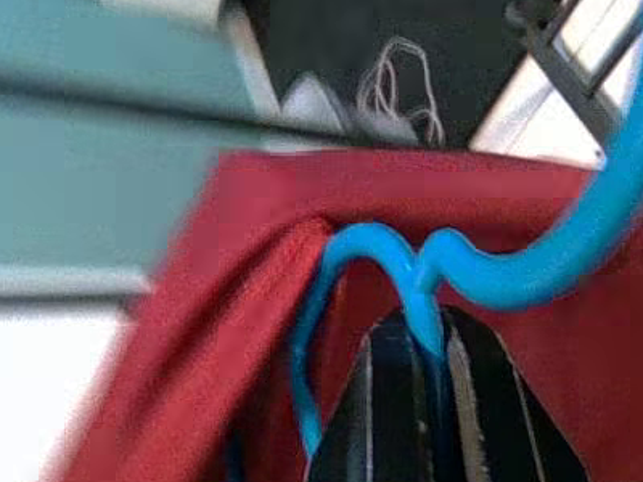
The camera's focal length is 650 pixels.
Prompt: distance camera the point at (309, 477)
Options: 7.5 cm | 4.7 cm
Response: 7.5 cm

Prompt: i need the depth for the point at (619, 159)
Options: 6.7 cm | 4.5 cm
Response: 6.7 cm

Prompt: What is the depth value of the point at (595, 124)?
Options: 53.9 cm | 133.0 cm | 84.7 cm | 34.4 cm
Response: 84.7 cm

